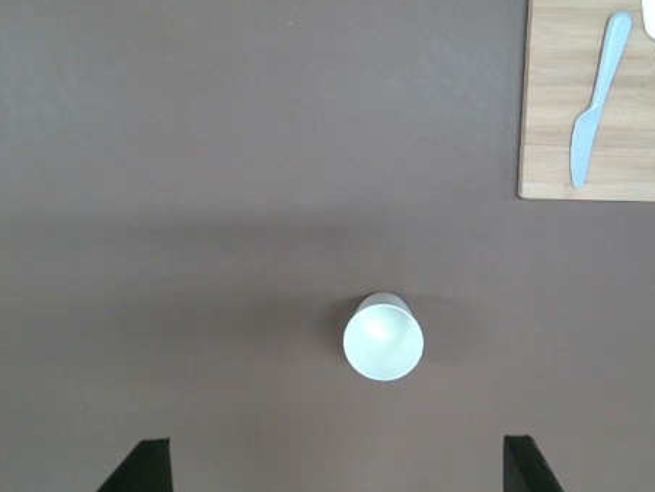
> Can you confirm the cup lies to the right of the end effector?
yes
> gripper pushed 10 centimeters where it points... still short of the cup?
yes
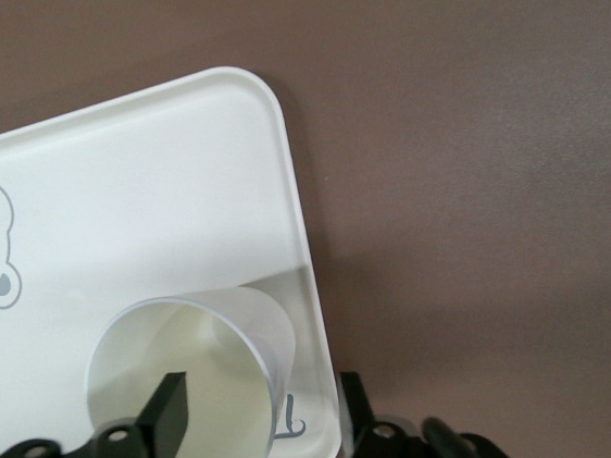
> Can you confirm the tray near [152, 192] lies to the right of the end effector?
no
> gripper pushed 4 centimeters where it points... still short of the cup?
yes
